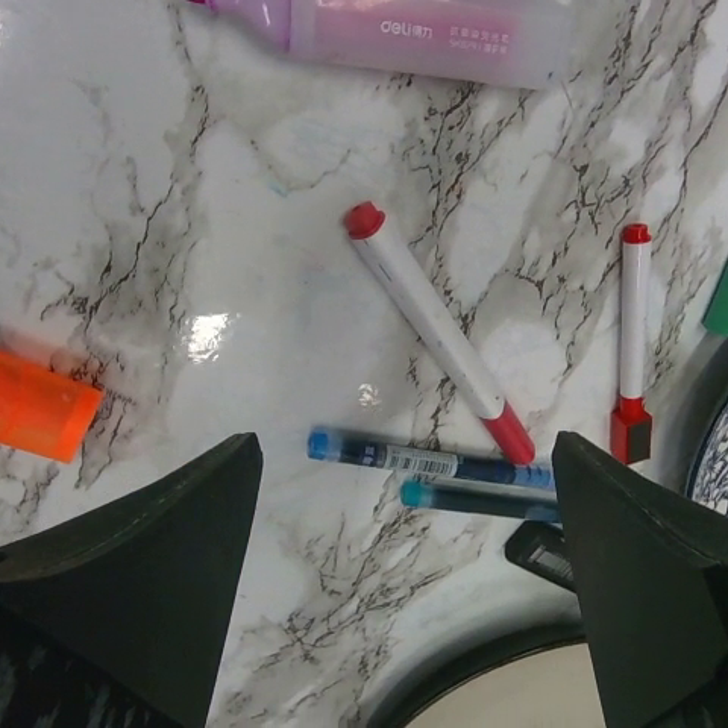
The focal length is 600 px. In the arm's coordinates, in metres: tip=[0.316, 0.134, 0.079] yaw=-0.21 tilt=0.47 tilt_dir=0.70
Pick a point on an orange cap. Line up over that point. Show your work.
Orange cap: at (25, 402)
Going straight down, the gripper lands at: (353, 335)
Gap right in the image ~ -0.098 m
Gap up in the image ~ 0.001 m
Image right, in the arm's axes = (cos(yaw), sin(yaw)) = (cos(-0.21), sin(-0.21)) = (0.978, -0.208)
Image up, in the arm's axes = (-sin(yaw), cos(yaw)) = (0.208, 0.978)
Move = gap right * image right + gap up * image up = -0.098 * (0.978, -0.208) + 0.001 * (0.208, 0.978) = (-0.096, 0.021) m
Target = tip + move = (0.316, 0.134) + (-0.096, 0.021) = (0.220, 0.155) m
Length of the move = sqrt((-0.096)**2 + 0.021**2) = 0.098 m
Lined up to begin with (within 0.02 m)? 0.098 >= 0.02, so no
